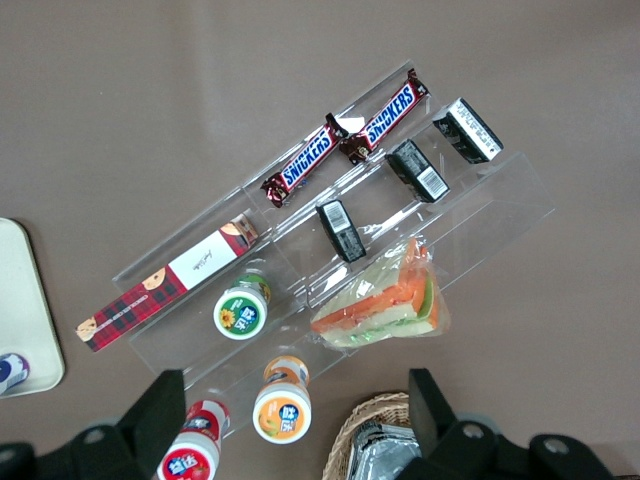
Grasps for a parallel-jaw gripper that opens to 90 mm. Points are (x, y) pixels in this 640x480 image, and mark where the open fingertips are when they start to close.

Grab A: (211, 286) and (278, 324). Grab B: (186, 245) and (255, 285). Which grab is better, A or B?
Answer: A

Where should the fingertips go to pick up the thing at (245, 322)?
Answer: [[215, 291], [273, 322]]

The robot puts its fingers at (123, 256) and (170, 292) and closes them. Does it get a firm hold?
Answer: No

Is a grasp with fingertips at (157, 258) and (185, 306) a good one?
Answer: Yes

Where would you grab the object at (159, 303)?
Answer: [[155, 263], [185, 301]]

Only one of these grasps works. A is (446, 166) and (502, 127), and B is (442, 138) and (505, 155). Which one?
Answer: A

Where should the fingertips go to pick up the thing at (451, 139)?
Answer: [[443, 157], [483, 110]]

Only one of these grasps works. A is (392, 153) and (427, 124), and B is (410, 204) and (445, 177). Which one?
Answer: B

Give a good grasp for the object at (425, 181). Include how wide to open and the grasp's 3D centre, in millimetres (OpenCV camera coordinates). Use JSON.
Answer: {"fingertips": [[396, 186], [431, 158]], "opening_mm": 52, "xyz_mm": [105, -80, 452]}

